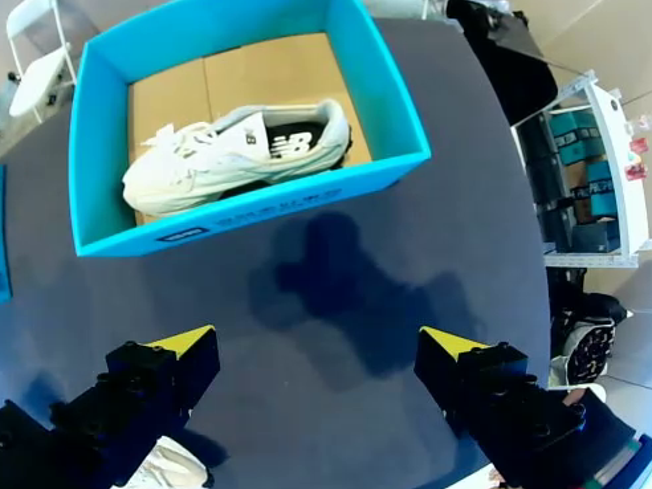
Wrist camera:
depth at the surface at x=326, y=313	371 millimeters.
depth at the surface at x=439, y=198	398 millimeters.
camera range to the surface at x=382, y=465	377 millimeters.
